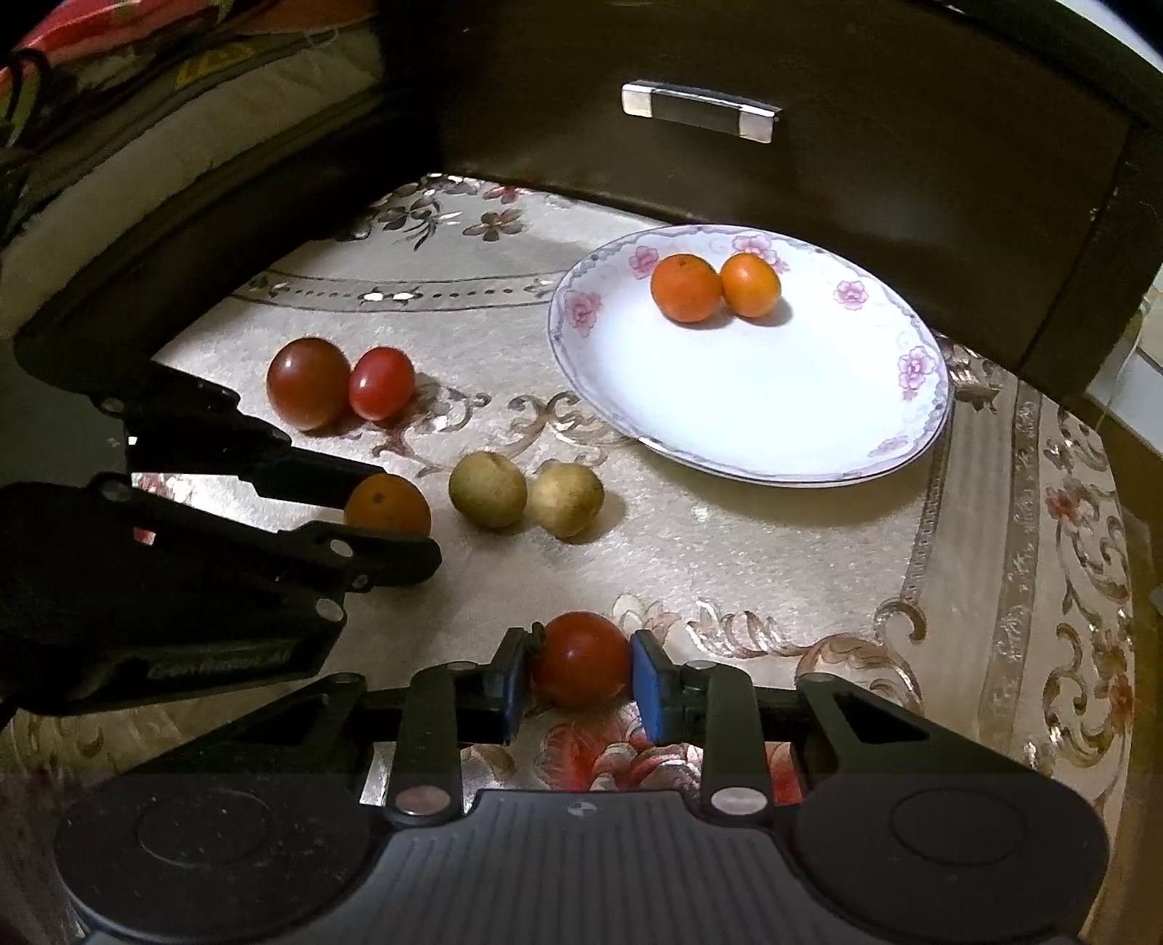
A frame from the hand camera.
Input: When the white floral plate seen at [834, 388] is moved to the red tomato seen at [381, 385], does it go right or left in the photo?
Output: left
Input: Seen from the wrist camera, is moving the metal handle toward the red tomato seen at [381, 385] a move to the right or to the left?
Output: left
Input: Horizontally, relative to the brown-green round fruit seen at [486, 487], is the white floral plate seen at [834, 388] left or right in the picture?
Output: right
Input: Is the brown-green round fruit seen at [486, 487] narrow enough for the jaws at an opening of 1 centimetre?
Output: No
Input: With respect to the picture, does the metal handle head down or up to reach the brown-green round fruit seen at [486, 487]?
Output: down
